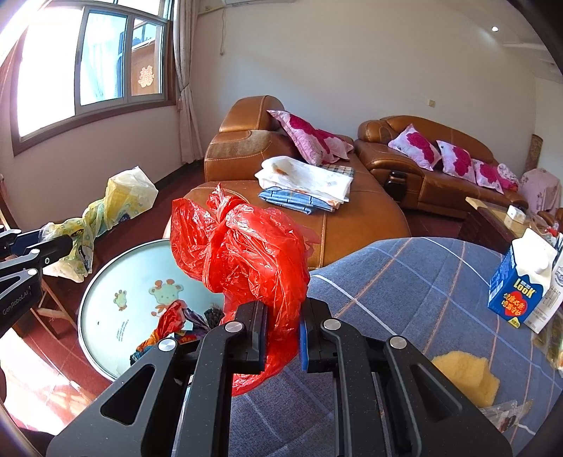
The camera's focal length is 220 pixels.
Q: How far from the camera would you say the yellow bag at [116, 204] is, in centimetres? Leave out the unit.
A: 14.2
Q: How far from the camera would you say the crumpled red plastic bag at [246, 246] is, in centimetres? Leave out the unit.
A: 10.6
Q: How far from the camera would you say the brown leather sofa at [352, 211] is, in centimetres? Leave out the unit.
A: 80.3
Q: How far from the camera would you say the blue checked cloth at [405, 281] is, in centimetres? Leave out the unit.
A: 20.9
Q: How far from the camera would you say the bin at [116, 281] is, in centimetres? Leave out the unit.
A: 24.0
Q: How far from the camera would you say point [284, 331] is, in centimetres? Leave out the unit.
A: 8.5
